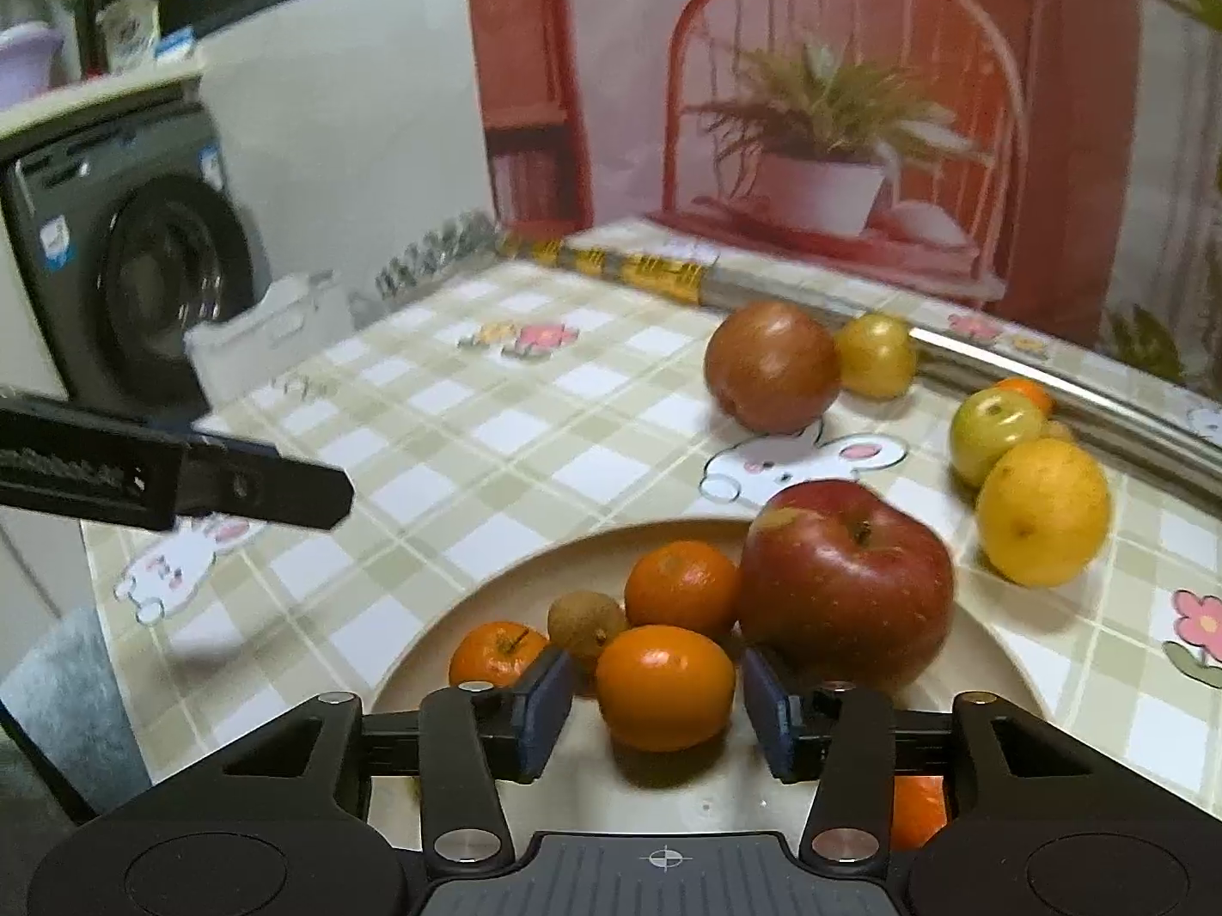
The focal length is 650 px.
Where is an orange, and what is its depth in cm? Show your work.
Position in the image: (666, 684)
Edge pixels: (665, 625), (665, 752)
Apparent size = 752 - 625 = 127 px
Physical size: about 3.4 cm
Distance from the camera = focal length * physical size / apparent size = 650 * 3.4 / 127 = 17.4 cm
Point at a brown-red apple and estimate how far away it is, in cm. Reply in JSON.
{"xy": [847, 583], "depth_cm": 15.5}
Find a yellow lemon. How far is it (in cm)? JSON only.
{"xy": [1042, 509], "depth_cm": 19.7}
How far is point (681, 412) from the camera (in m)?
0.331
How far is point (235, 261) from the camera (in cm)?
114.0
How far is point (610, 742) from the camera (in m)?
0.185
